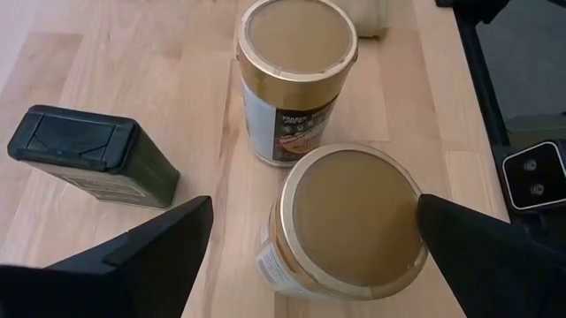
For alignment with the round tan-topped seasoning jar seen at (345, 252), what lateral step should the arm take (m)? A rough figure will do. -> 0.01 metres right or so.
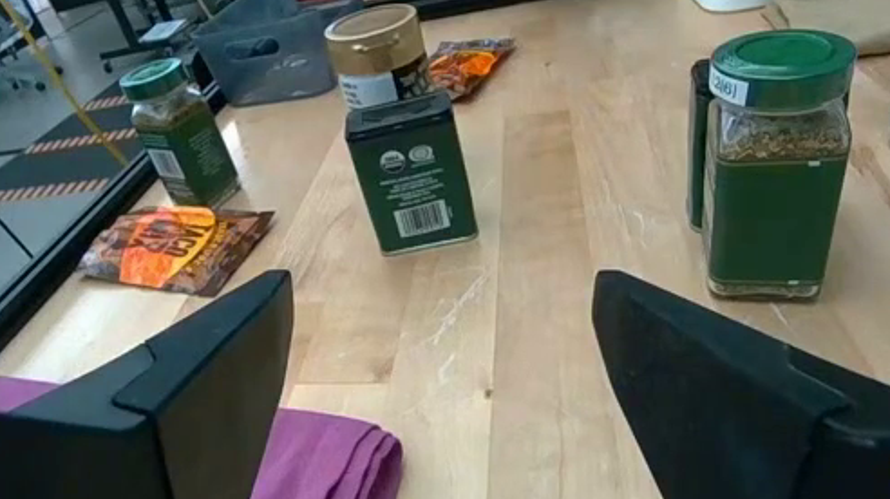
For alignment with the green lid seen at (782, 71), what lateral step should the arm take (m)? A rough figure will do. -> 0.13 metres right or so.
